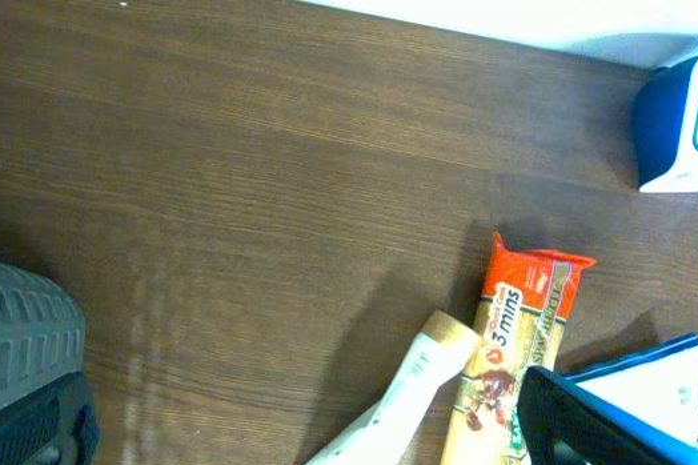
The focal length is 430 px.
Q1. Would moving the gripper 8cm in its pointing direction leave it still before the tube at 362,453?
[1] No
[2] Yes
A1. [2]

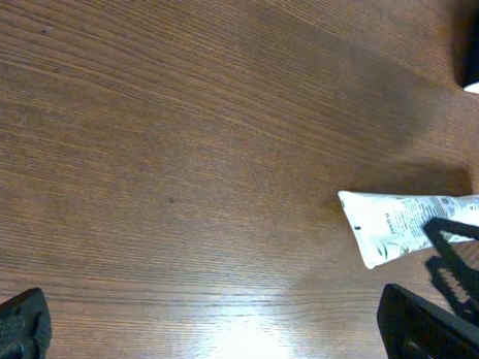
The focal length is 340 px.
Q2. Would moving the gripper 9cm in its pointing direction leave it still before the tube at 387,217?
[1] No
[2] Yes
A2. [2]

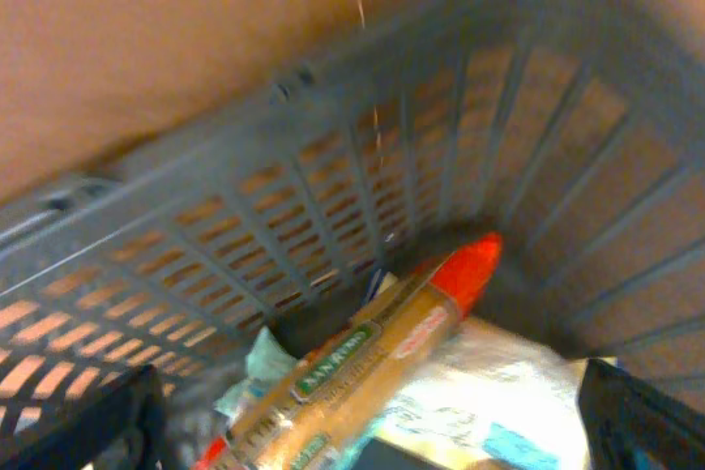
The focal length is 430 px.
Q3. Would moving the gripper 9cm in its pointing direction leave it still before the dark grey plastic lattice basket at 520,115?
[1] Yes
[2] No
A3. [1]

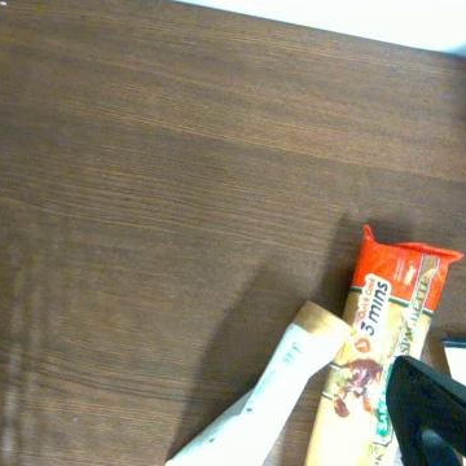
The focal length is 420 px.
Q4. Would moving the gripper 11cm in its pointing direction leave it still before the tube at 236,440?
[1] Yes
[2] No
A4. [1]

